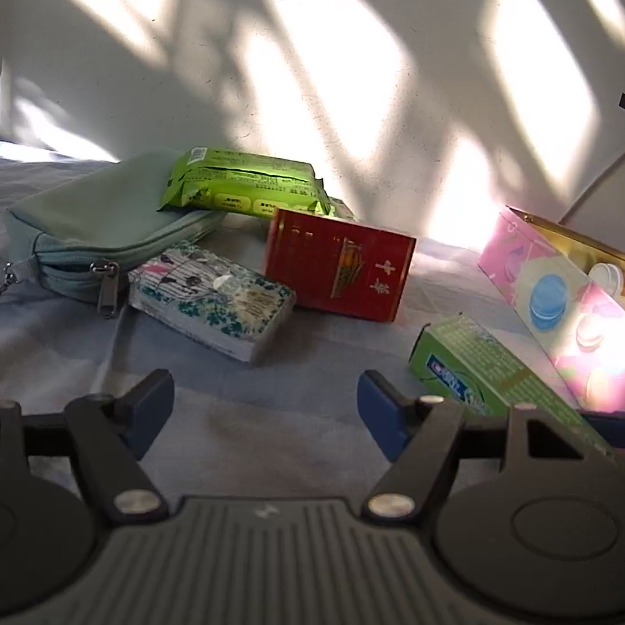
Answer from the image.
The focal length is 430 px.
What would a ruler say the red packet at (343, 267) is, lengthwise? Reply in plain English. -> Somewhere around 8.6 centimeters.
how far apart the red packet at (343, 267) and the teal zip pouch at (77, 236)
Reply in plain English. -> roughly 15.5 centimeters
